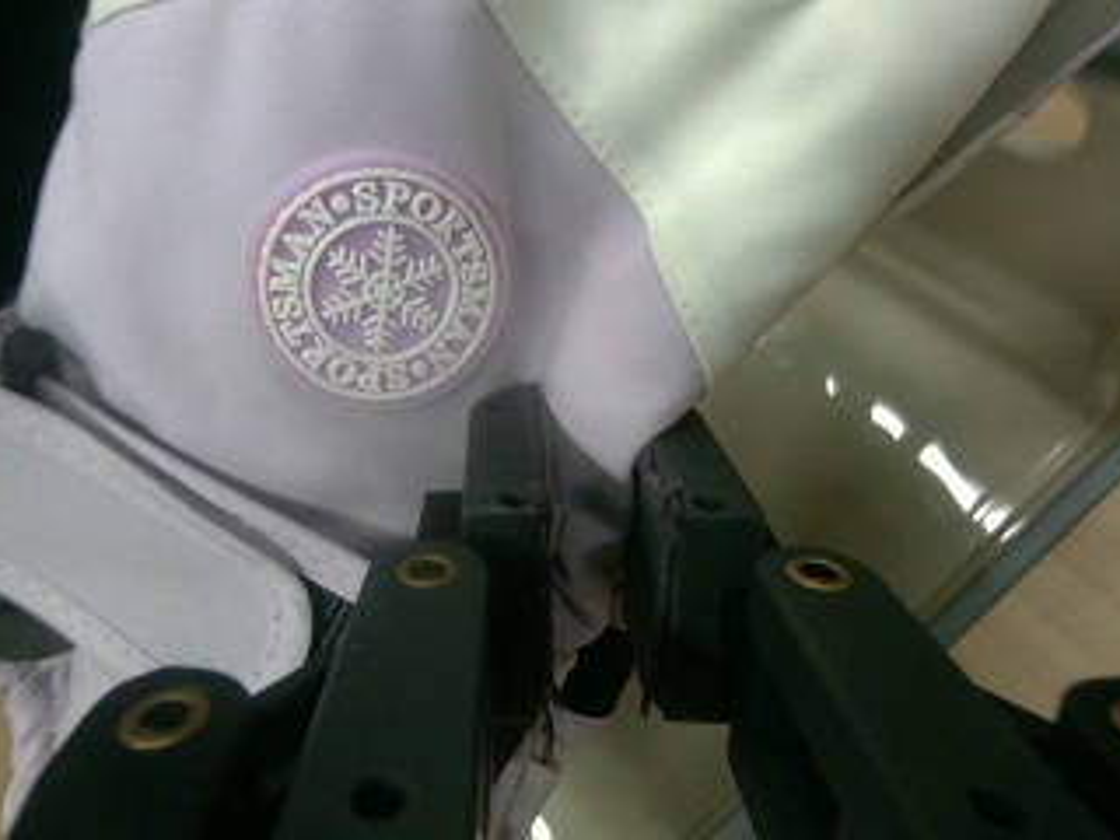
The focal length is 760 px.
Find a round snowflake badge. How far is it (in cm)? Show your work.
Location: (376, 260)
Edges: (257, 283), (498, 283)
Apparent size = 498 - 257 = 241 px
Physical size ≈ 2.8 cm
Distance = focal length × physical size / apparent size = 760 × 2.8 / 241 = 8.8 cm
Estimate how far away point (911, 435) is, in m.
0.222
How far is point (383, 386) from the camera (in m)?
0.093
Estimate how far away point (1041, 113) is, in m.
0.182
